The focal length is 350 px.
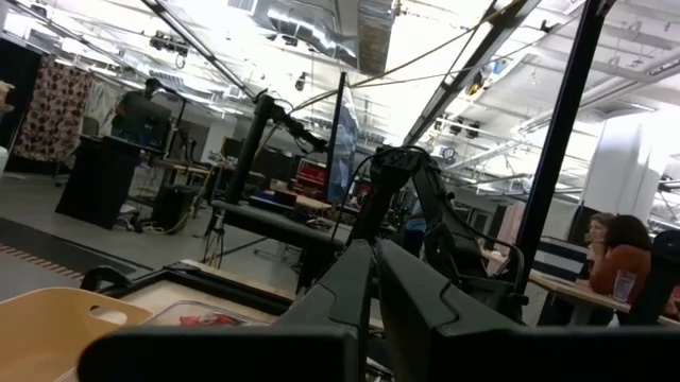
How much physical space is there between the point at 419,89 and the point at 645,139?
7.755ft

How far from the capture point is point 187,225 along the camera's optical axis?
4.97 metres

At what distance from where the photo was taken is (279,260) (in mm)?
4493

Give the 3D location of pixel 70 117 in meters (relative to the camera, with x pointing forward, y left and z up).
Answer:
(5.448, 4.357, 1.231)

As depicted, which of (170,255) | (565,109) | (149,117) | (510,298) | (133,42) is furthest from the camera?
(133,42)

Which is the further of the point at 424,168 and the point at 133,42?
the point at 133,42

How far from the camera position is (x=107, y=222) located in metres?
3.96

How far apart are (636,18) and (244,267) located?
4146mm

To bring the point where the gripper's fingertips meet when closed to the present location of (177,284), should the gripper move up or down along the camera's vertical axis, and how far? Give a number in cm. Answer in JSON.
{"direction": "down", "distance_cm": 17.7}

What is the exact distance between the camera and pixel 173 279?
0.75 metres

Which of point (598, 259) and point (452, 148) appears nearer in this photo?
point (598, 259)

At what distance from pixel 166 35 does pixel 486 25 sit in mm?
4600

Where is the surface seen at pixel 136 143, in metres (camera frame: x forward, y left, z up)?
(4.435, 2.679, 0.654)

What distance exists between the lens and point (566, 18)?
2.75 metres

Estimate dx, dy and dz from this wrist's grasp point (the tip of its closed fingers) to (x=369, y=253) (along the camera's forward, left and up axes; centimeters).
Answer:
(-1.4, 0.3, 0.3)

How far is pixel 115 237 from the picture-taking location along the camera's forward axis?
3709 mm

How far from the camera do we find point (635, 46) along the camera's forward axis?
2.88 m

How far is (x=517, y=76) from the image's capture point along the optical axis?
12.015ft

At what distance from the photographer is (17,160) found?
4726 millimetres

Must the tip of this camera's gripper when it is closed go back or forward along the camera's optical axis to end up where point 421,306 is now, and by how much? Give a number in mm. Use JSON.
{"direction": "back", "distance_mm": 44}

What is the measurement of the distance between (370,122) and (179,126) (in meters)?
2.71

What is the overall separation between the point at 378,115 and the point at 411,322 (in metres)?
4.92

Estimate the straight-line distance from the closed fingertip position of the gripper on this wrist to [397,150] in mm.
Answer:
553

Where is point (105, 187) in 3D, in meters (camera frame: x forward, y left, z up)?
(3.981, 2.768, 0.080)

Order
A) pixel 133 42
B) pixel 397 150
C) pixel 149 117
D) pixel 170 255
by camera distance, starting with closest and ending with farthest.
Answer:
pixel 397 150
pixel 170 255
pixel 149 117
pixel 133 42

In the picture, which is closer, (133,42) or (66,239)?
(66,239)

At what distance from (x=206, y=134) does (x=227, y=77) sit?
909mm
